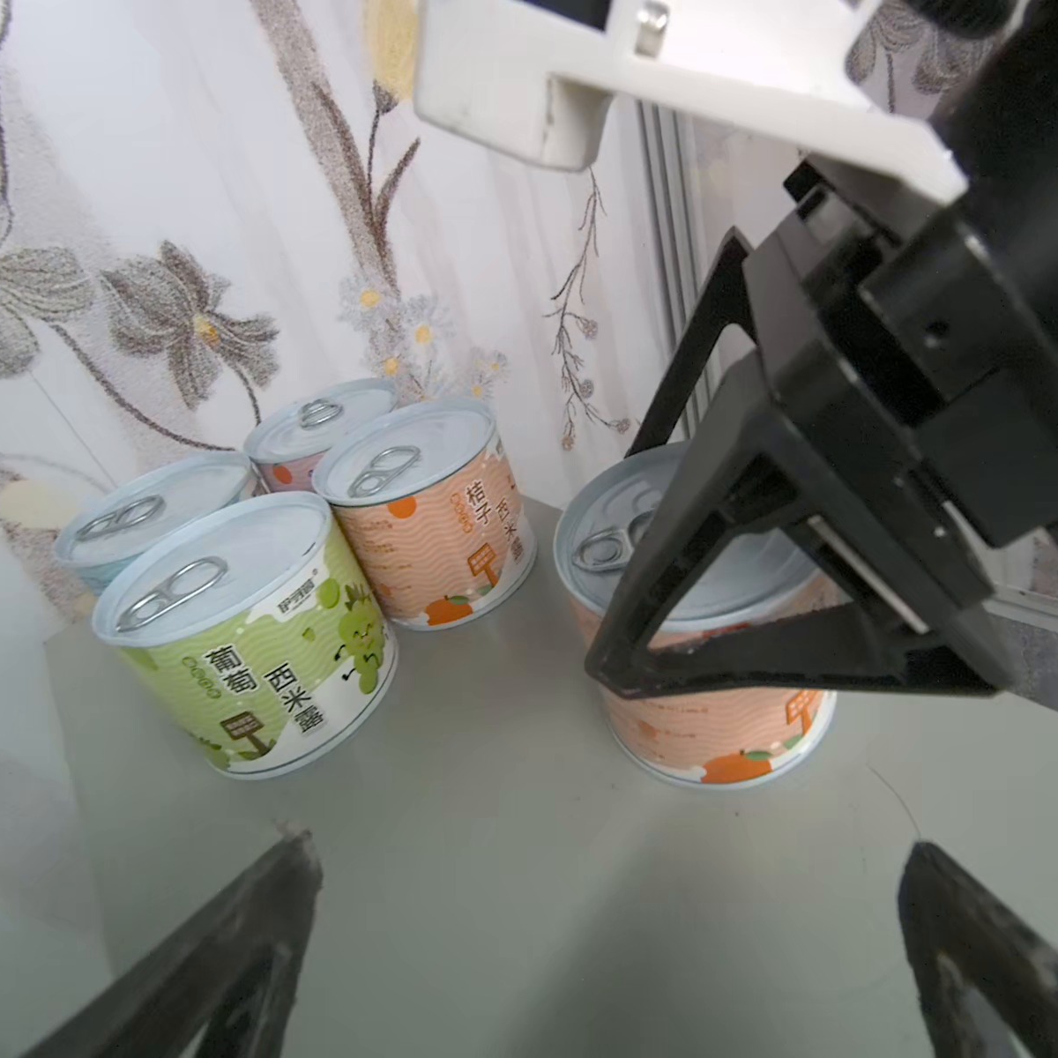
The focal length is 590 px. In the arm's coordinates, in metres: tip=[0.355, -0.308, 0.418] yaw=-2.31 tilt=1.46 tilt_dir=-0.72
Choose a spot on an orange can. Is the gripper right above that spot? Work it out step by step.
Orange can: at (727, 733)
Where the gripper would land: (659, 1019)
Gap right in the image ≈ 0.027 m
Gap up in the image ≈ 0.048 m
Image right, in the arm's axes = (cos(yaw), sin(yaw)) = (cos(-2.31), sin(-2.31)) = (-0.674, -0.739)
Image up, in the arm's axes = (-sin(yaw), cos(yaw)) = (0.739, -0.674)
Move = gap right × image right + gap up × image up = 0.027 × (-0.674, -0.739) + 0.048 × (0.739, -0.674) = (0.017, -0.052) m
Target = tip + move = (0.355, -0.308) + (0.017, -0.052) = (0.372, -0.360) m
Distance to move = √(0.017² + (-0.052)²) = 0.055 m
Lined up (within 0.02 m)? 0.055 ≥ 0.02, so no
